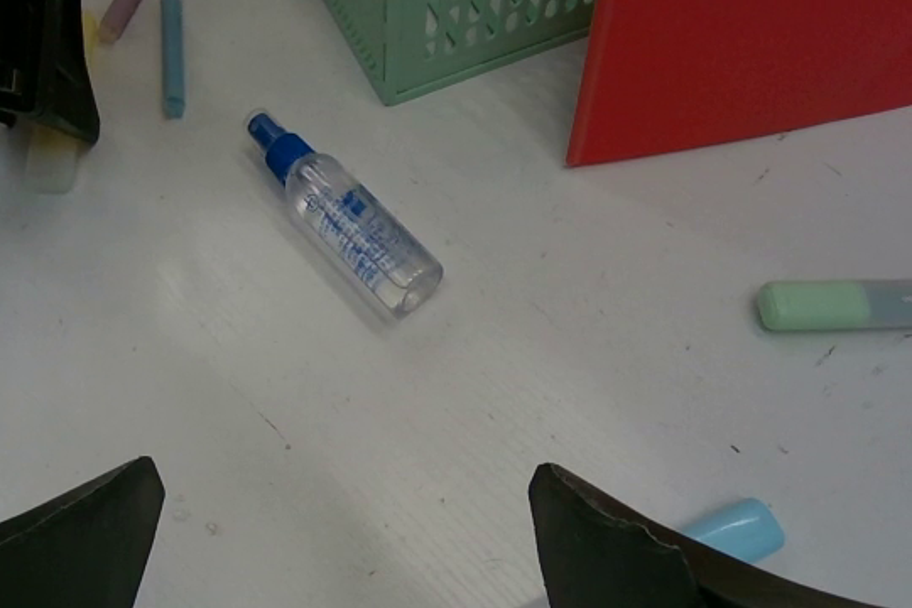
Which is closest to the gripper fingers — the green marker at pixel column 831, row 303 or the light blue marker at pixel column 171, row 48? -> the green marker
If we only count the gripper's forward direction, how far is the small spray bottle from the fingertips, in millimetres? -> about 183 millimeters
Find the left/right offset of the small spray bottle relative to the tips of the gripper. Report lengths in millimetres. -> 8 millimeters left
